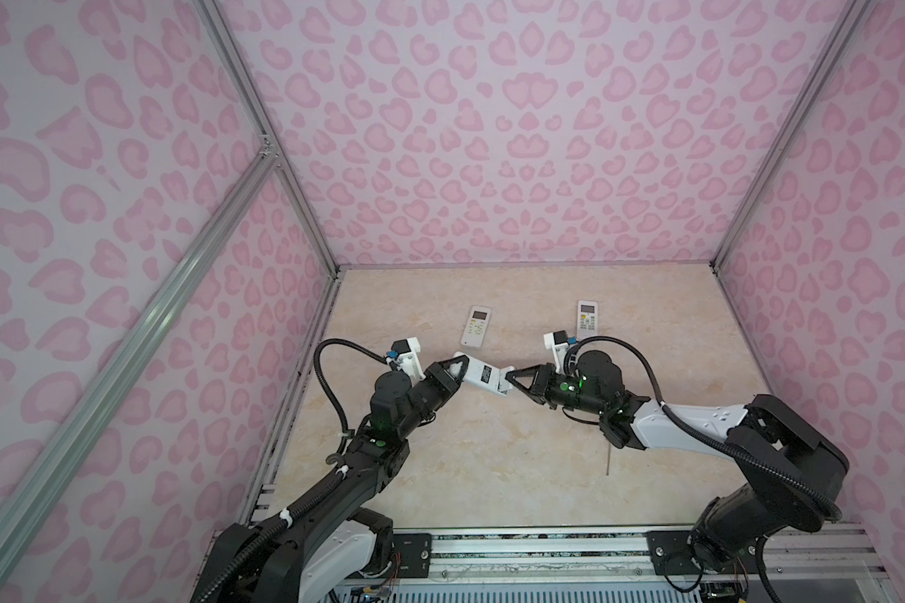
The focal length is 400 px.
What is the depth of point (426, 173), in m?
1.03
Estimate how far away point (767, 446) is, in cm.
46.2
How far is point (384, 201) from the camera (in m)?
1.09
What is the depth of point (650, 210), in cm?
112.6
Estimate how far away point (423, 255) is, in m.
1.24
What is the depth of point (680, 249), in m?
1.24
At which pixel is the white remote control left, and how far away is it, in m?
(477, 325), 1.068 m
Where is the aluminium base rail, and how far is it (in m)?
(516, 555), 0.759 m
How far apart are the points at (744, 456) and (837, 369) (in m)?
0.57
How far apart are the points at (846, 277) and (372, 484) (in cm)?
97.1
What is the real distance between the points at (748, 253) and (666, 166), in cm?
36.5
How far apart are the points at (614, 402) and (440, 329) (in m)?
0.55
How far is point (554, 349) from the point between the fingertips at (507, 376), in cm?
11.0
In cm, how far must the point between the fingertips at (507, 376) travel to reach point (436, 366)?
15.5
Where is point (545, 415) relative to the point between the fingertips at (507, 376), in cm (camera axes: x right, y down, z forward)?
8.8, 11.2, 11.6
